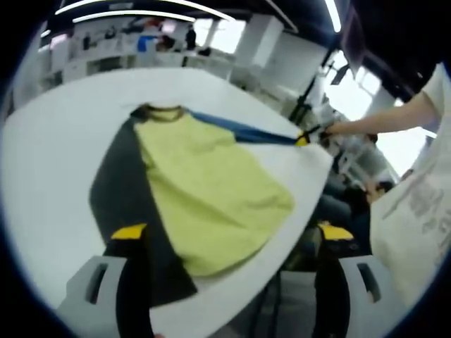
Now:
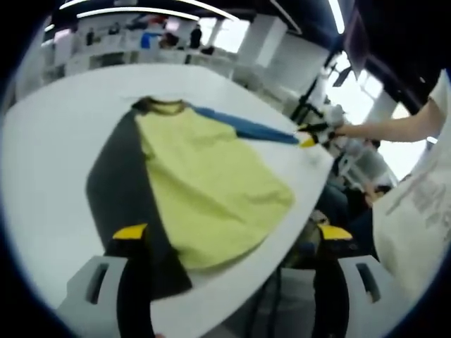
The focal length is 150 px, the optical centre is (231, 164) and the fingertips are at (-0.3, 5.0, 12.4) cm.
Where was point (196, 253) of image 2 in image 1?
[200, 261]
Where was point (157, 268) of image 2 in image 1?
[158, 270]
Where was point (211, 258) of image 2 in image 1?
[214, 264]
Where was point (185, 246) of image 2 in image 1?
[190, 254]
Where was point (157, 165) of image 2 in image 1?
[158, 174]
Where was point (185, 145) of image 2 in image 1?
[185, 152]
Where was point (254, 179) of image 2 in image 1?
[254, 184]
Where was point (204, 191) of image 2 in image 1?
[205, 199]
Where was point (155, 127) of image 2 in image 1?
[154, 135]
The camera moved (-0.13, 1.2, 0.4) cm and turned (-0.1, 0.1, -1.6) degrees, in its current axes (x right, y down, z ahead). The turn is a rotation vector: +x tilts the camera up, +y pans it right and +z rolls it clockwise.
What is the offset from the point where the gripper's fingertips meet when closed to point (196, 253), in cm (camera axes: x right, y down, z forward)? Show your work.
Same point in image 1: (200, 261)
Lens distortion: too large to triangulate
Depth by eye: about 15.2 cm
Right of the camera: about -4.2 cm
Down from the camera: about 10.6 cm
Offset = (right, down, depth) - fingertips = (-4.2, 10.6, 15.2) - (-0.3, 5.0, 12.4) = (-3.9, 5.6, 2.8) cm
Between the fingers? no
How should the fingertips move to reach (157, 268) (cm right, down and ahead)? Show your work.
Same point in image 1: (158, 270)
Lens distortion: too large to triangulate
Depth by eye: about 12.8 cm
Right of the camera: about -8.6 cm
Down from the camera: about 12.1 cm
Offset = (right, down, depth) - fingertips = (-8.6, 12.1, 12.8) - (-0.3, 5.0, 12.4) = (-8.3, 7.1, 0.4) cm
Between the fingers? no
